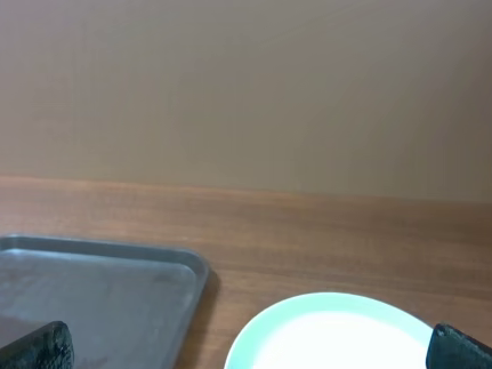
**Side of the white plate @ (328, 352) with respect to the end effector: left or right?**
right

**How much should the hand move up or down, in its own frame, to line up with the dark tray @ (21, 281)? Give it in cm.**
down 17 cm

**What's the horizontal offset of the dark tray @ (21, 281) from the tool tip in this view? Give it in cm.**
left 25 cm

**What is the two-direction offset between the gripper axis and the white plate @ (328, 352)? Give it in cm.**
right 6 cm, down 17 cm

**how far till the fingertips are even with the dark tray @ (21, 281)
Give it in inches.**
about 10 in

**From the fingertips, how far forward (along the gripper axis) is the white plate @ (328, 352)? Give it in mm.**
about 159 mm

